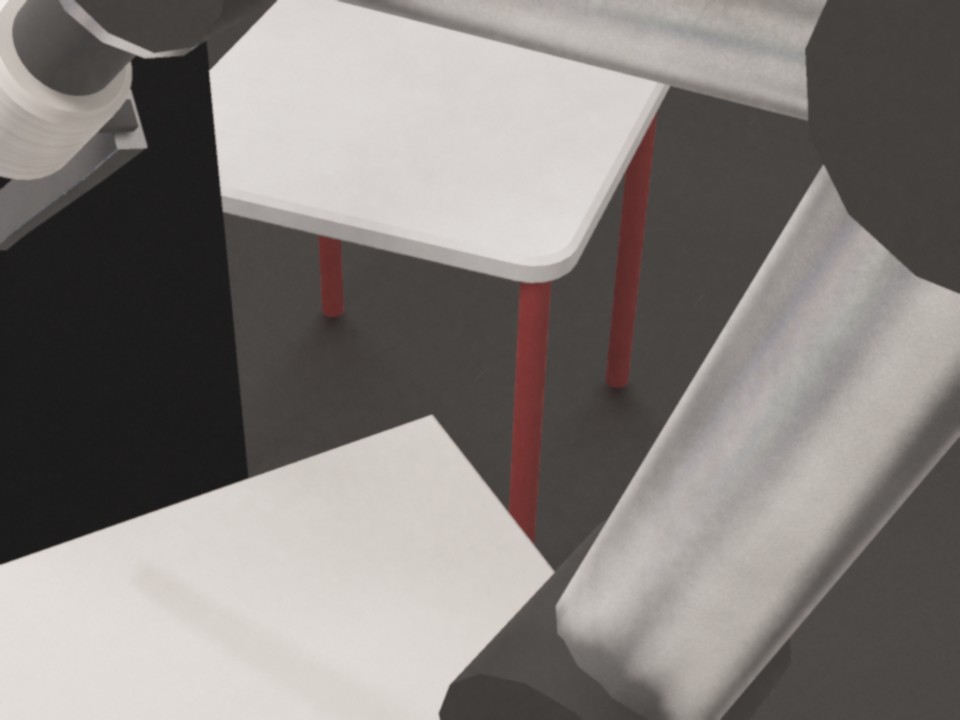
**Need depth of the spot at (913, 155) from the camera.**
351 mm

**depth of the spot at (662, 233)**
2240 mm

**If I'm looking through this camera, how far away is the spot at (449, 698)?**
583 mm

